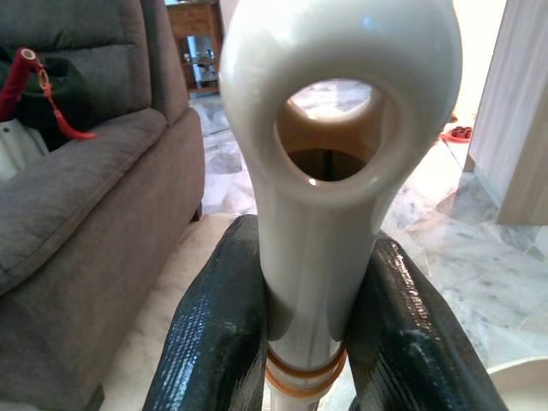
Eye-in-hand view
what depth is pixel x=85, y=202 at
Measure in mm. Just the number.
704
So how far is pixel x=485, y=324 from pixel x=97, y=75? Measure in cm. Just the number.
118.9
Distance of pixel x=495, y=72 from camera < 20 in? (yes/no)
No
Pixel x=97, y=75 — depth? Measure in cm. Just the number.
88.7
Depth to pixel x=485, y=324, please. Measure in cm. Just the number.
90.3
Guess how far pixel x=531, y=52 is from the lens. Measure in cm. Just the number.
103.6
